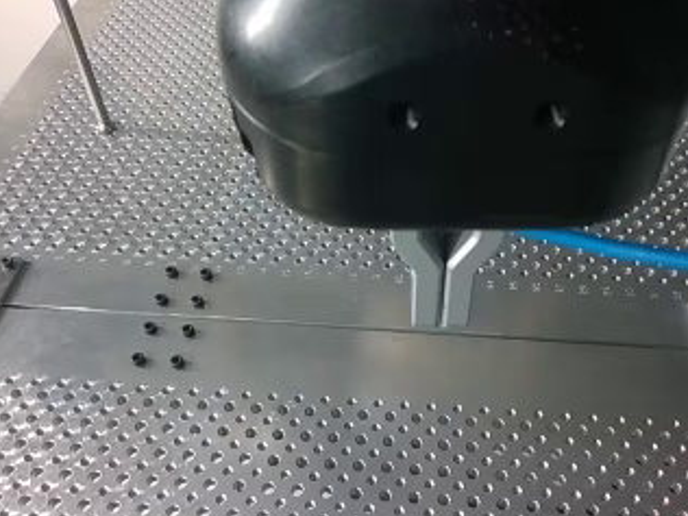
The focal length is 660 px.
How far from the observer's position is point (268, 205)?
2.111ft

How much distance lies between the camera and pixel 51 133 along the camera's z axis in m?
0.724

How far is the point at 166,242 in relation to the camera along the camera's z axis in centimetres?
61.3

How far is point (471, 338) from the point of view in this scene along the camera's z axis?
20.89 inches

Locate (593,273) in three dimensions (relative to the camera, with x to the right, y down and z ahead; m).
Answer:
(0.220, 0.013, 0.572)

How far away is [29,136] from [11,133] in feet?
0.063

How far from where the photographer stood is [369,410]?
1.610 feet

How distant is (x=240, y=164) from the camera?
68.4 centimetres

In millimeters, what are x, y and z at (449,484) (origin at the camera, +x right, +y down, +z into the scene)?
(73, 157, 450)

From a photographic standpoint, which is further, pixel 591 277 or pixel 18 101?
pixel 18 101

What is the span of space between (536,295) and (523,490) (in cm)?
17.7

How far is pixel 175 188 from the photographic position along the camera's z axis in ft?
2.174

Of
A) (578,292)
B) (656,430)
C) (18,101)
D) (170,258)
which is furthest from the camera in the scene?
(18,101)

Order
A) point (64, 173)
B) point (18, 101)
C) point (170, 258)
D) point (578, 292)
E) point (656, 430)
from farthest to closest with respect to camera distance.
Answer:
point (18, 101)
point (64, 173)
point (170, 258)
point (578, 292)
point (656, 430)

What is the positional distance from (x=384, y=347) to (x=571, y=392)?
149 millimetres

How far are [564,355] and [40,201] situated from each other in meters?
0.501

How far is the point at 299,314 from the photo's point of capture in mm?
553

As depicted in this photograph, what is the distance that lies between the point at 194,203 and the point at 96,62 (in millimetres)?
286

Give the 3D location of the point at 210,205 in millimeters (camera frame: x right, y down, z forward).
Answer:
(-127, -50, 645)

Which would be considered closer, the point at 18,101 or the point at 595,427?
the point at 595,427

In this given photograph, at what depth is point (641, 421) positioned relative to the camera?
1.559 ft

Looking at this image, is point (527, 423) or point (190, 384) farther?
point (190, 384)

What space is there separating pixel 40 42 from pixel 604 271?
65.29 inches
